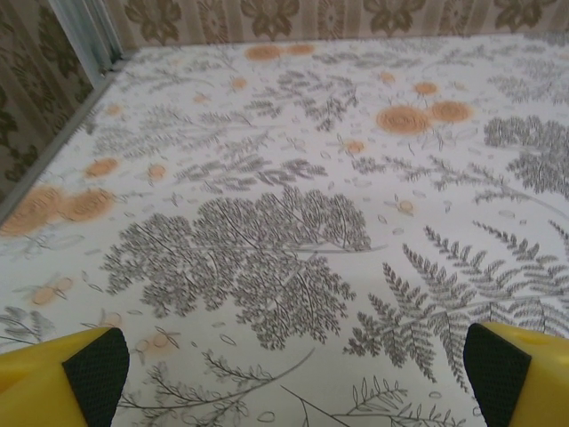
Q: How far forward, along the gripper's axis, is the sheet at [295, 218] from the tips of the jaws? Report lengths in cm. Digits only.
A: 12.3
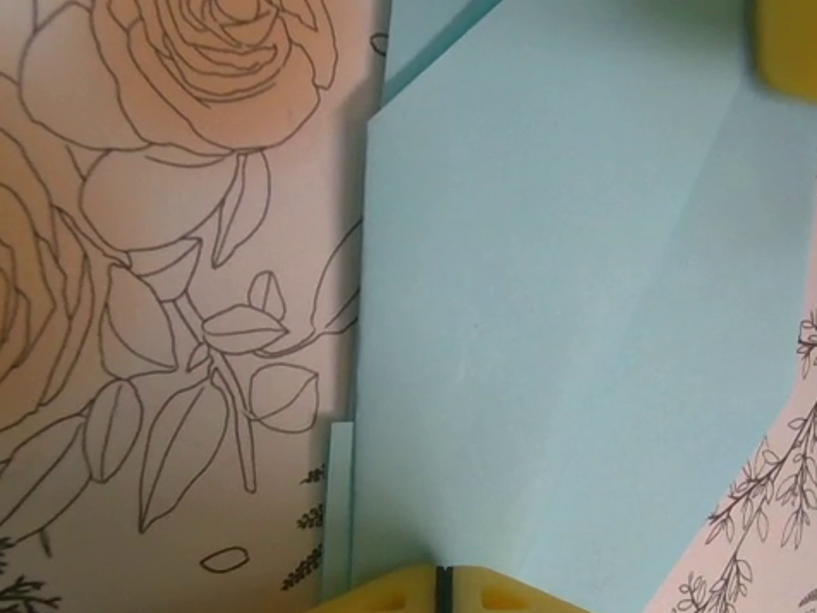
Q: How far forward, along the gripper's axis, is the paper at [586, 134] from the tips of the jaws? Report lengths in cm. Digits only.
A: 3.3
